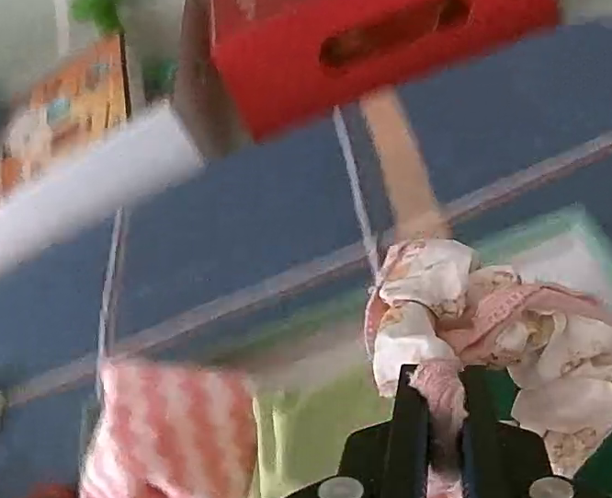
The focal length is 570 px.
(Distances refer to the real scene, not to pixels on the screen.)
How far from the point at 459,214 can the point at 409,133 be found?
0.292ft

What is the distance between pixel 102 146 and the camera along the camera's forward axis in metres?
0.483

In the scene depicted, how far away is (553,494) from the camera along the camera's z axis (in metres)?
0.073

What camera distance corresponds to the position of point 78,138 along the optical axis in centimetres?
55.0

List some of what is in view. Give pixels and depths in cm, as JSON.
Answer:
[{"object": "pink floral scrunchie", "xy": [515, 330], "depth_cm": 12.4}, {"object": "tray", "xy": [587, 231], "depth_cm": 24.3}]

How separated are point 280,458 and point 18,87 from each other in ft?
2.451

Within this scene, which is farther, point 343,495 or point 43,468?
point 43,468

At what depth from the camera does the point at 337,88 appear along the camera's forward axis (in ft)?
1.692

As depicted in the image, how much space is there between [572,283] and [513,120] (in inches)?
5.45

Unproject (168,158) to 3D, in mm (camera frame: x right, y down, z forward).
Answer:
(-127, -79, 501)

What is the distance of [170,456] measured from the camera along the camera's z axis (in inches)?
8.62

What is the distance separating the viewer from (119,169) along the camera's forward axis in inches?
19.63

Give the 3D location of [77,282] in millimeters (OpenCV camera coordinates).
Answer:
(-188, 27, 437)

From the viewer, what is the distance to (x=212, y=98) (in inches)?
22.96

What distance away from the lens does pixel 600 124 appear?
31.4cm

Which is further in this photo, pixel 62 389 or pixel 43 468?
pixel 62 389

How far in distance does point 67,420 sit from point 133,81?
36.8 cm

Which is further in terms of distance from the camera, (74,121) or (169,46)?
(169,46)
